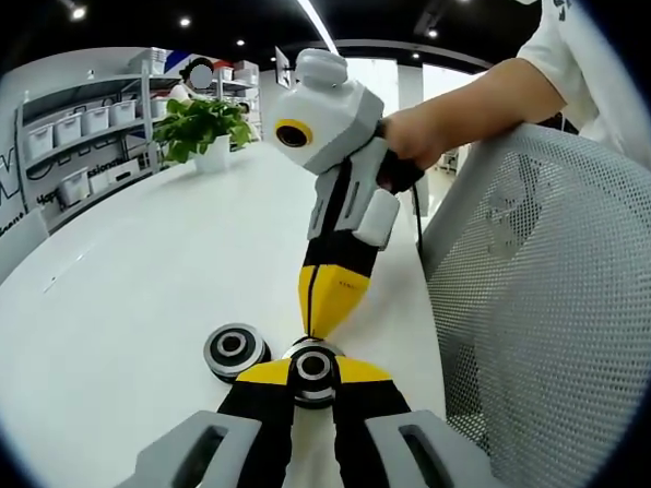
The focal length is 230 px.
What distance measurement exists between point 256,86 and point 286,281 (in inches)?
194.23

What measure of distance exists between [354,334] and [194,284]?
0.164 metres

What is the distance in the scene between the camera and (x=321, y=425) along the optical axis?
0.100 meters

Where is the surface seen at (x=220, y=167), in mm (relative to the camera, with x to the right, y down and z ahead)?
(-371, -274, 727)

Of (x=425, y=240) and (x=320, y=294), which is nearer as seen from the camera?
(x=320, y=294)

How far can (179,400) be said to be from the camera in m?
0.102

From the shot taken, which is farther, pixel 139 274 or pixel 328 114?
pixel 139 274

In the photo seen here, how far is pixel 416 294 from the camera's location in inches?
7.63

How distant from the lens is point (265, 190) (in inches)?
18.57

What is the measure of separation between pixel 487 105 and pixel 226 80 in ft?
13.214

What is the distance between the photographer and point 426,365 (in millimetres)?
131

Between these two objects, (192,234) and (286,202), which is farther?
(286,202)

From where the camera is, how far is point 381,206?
0.130m

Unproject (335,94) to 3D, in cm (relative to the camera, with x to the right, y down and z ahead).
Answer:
(0.7, -9.8, 12.8)

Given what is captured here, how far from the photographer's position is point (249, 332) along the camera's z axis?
0.138m

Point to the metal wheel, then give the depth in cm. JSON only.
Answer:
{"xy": [314, 369], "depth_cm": 11.8}

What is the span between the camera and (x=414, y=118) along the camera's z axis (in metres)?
0.171

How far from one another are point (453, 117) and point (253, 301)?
0.833 feet
